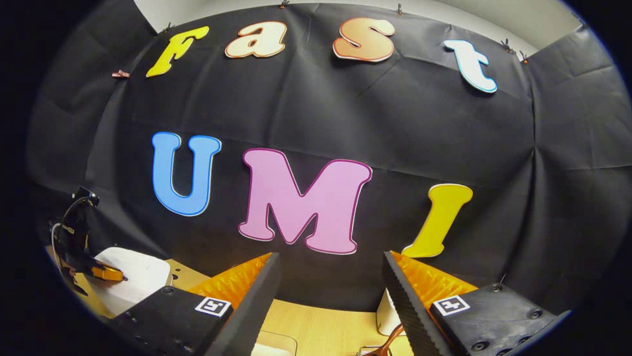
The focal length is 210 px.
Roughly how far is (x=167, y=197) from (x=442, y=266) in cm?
99.0

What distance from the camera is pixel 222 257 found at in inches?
24.84

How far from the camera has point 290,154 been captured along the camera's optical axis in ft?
1.759

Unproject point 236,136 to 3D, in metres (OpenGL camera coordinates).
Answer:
(-0.227, 0.129, -0.548)

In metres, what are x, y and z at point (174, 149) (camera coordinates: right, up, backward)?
(-0.460, 0.097, -0.552)

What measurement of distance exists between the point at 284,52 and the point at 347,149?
0.413 metres

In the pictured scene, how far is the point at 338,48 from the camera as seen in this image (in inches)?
21.22

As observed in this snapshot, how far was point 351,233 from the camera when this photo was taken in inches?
21.63

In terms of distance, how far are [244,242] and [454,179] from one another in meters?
0.668

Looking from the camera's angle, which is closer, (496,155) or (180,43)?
(496,155)

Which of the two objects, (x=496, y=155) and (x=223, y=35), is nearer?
(x=496, y=155)

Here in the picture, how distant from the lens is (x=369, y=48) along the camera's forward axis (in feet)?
1.742

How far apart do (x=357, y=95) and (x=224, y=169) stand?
1.466 feet

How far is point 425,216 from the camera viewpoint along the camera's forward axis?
0.539m

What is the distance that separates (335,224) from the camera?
0.544 m

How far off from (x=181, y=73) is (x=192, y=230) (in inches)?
24.99

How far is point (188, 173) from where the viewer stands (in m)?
0.564

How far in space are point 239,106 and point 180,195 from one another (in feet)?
1.233

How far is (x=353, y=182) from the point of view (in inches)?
20.81

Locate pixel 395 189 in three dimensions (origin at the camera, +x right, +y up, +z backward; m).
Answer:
(0.215, -0.039, -0.532)

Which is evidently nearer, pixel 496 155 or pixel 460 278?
pixel 496 155
